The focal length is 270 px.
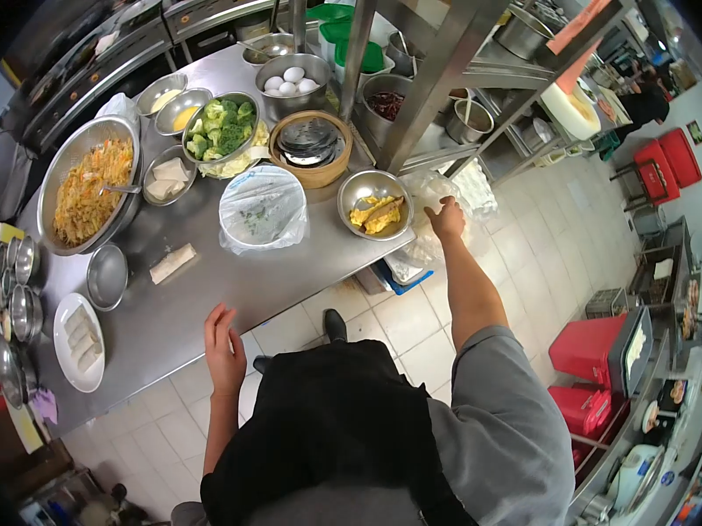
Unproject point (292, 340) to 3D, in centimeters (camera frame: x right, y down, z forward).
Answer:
(-29.4, 38.8, 129.9)

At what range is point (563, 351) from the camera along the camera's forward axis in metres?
1.417

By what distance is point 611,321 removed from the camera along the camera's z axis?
128.1 centimetres

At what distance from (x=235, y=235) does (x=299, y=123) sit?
0.283 m

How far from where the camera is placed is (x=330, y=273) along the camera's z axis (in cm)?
57.1

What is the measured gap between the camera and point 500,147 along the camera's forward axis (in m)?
1.472

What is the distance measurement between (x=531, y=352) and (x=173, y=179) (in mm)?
2068

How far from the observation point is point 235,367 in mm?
386

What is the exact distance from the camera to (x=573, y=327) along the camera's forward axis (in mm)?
1505

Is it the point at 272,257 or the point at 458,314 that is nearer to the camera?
the point at 458,314

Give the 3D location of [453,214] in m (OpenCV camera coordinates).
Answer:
(0.236, -0.113, 0.585)

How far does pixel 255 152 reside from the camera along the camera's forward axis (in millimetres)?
491

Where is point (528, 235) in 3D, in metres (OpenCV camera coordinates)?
(1.227, -0.202, 1.572)

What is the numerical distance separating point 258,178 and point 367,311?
3.261 ft

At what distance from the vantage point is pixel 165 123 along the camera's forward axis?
1.524 feet

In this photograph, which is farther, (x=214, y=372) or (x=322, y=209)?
(x=322, y=209)

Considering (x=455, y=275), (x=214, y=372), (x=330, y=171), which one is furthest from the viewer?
(x=330, y=171)

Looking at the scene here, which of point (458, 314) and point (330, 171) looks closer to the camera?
point (458, 314)

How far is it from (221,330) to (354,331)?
100.8 cm

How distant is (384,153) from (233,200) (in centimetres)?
32.3

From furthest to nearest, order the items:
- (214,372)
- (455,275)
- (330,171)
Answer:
1. (330,171)
2. (455,275)
3. (214,372)

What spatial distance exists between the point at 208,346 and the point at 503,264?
1.595 metres

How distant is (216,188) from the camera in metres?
0.555
